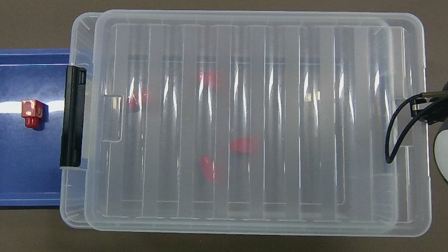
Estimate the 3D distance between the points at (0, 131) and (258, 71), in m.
0.58
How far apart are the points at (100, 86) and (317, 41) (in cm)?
39.5
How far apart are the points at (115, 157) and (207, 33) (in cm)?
27.4
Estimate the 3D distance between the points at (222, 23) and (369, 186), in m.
0.38
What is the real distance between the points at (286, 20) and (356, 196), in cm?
33.0
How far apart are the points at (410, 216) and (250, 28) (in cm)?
42.0
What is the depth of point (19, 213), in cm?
83.7
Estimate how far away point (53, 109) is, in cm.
85.2
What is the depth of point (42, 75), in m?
0.87
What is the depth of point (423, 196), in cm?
66.0
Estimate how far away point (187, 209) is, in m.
0.67
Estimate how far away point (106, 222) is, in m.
0.67
